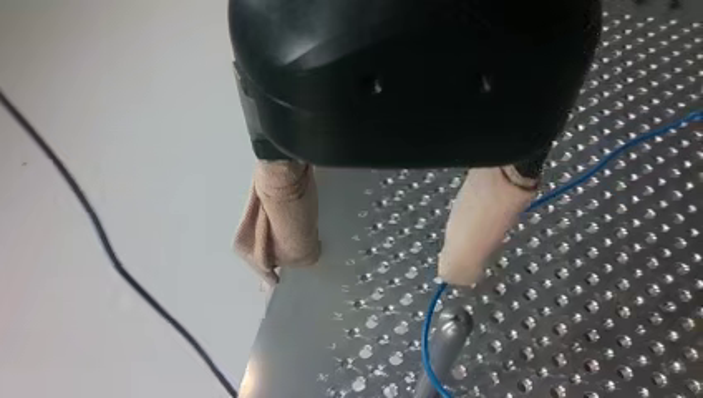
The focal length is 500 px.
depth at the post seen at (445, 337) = 0.18 metres
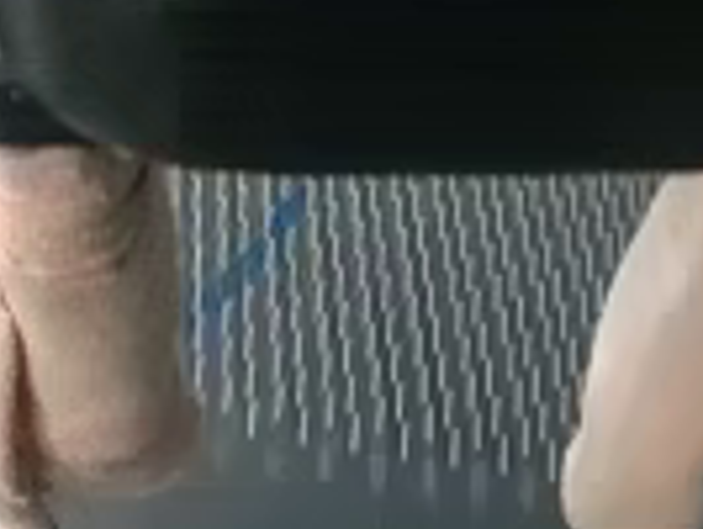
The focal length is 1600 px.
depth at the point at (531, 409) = 0.64 metres
